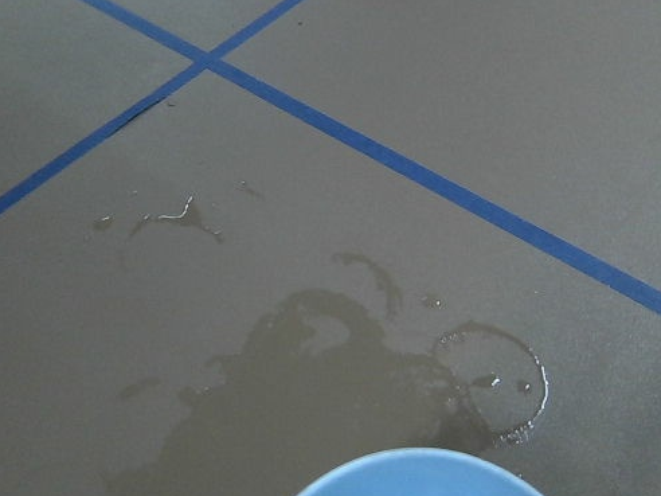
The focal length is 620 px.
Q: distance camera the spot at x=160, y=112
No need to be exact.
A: approx. 344 mm
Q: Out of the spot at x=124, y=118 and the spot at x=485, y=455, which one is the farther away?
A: the spot at x=124, y=118
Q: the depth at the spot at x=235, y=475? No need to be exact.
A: approx. 222 mm
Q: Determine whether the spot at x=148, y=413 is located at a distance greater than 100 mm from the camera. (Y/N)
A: Y
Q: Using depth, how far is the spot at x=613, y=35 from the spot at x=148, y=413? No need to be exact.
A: approx. 311 mm
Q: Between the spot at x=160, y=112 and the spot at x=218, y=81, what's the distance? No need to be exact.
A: approx. 37 mm
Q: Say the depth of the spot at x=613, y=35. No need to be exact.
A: approx. 345 mm
